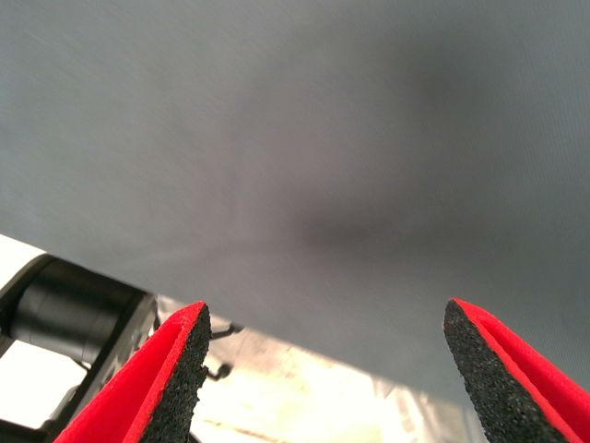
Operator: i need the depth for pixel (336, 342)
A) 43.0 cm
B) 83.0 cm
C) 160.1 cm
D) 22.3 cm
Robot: D
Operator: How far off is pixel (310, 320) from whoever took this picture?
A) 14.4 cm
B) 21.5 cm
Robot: B
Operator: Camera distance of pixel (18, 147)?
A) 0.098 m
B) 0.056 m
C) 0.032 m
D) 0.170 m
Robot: D
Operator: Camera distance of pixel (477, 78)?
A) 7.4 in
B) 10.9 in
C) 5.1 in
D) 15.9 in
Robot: C
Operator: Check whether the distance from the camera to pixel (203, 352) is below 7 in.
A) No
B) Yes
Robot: B
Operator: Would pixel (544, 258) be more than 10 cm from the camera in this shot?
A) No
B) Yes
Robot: B
